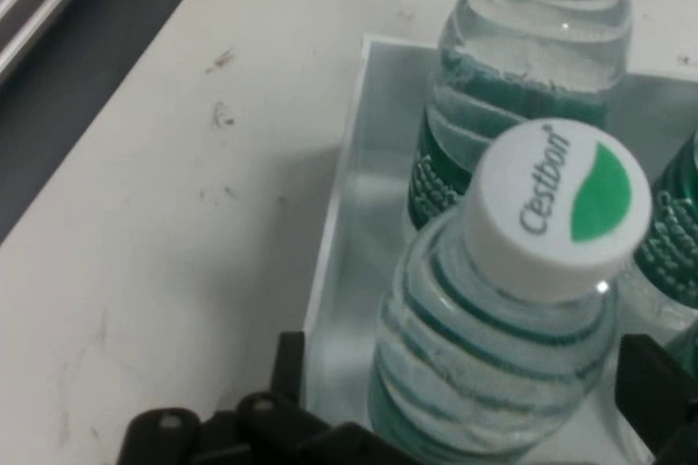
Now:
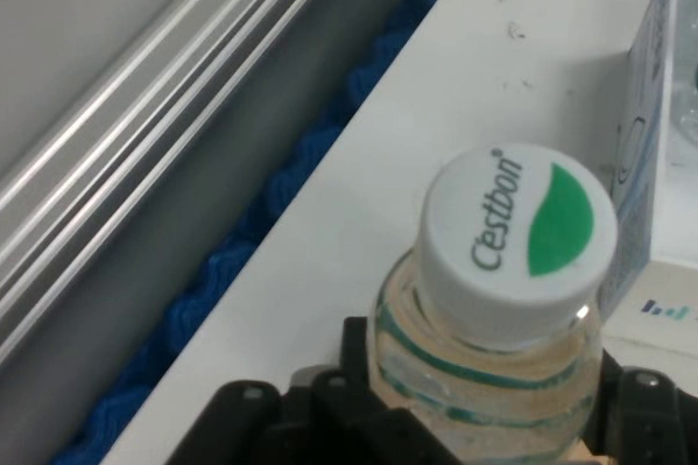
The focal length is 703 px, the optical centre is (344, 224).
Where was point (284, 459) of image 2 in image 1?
moved
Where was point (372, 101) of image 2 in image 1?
[21, 230]
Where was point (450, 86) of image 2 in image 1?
[129, 202]
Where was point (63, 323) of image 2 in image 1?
out of view
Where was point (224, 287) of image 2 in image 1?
out of view
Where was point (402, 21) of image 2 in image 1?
hidden
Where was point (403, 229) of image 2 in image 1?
[35, 429]
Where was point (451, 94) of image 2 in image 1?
[129, 214]
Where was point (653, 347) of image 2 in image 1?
out of view
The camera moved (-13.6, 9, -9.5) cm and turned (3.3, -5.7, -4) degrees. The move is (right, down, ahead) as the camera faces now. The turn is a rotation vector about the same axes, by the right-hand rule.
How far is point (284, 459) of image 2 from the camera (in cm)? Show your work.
Match in image 1: it moved, so can't triangulate
Depth: about 12.7 cm
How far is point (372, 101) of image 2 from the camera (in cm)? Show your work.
Match in image 1: (21, 230)
Lens distortion: small
Corrected for the turn = (21, 230) rotated by (-3.3, 5.7, 4) degrees = (101, 250)
Parallax in x = 101 - 372 = -271 px
Pixels from centre = 101 - 344 = -243 px
Depth = (focal length * move right - pixels from centre * move ahead) / parallax = (703 * (-13.6) - (-243) * (-9.5)) / (-271) = (-9560.8 - 2308.5) / (-271) = -11869.3 / (-271) = 43.8 cm
